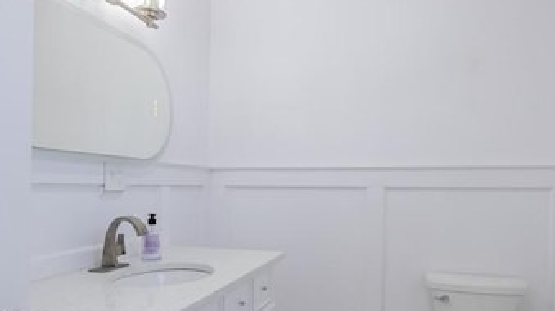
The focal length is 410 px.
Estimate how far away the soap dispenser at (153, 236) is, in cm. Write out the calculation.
Endpoints: (151, 212), (151, 260)
Real span ≈ 17.7 cm
Span in pixels = 260 − 212 = 48 px
Depth = focal length × real span / span in pixels = 410 × 17.7 / 48 = 151.2 cm
